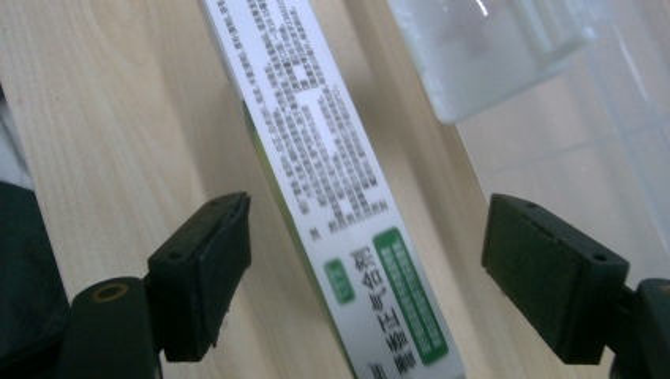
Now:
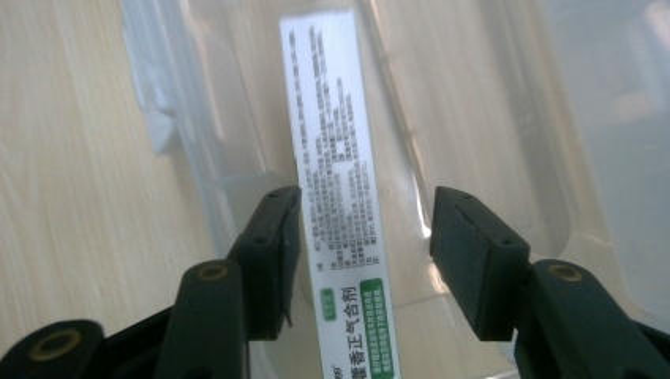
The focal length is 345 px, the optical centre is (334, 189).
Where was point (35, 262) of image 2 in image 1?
hidden
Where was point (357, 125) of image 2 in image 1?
moved
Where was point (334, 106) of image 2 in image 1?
moved
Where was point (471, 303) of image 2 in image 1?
on the gripper
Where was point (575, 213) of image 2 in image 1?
out of view
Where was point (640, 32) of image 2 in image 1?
out of view
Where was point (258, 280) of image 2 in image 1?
on the gripper
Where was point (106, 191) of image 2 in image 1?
hidden
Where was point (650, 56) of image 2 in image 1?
out of view
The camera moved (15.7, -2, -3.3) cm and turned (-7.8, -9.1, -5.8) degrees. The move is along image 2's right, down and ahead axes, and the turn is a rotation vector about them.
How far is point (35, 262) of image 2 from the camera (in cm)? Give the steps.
Same point in image 1: hidden, so can't triangulate
Depth ≈ 22.0 cm
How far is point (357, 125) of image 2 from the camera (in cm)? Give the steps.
Same point in image 1: it moved, so can't triangulate
Depth ≈ 11.9 cm
